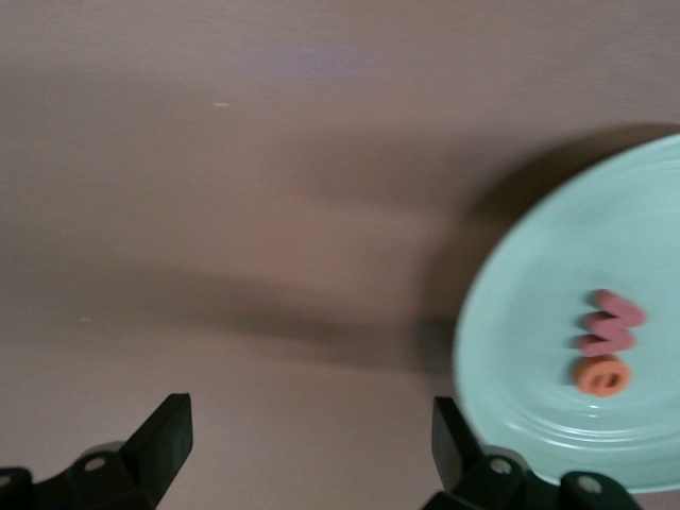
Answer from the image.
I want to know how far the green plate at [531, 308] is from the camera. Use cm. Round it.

Somewhere near 21 cm.

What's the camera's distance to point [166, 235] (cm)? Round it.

Close to 20 cm.

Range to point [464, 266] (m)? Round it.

About 0.21 m from the camera.

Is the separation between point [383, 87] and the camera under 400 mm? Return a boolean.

True

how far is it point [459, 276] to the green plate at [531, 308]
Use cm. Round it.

Approximately 4 cm.

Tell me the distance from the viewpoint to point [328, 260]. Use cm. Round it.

About 21 cm from the camera.

